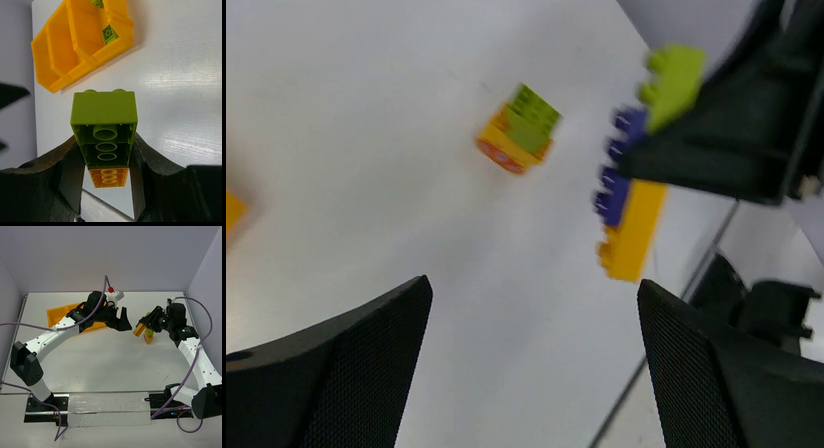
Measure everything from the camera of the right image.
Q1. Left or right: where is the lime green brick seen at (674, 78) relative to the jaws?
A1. Should be right.

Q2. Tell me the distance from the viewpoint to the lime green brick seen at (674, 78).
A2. The lime green brick seen at (674, 78) sits about 188 mm away.

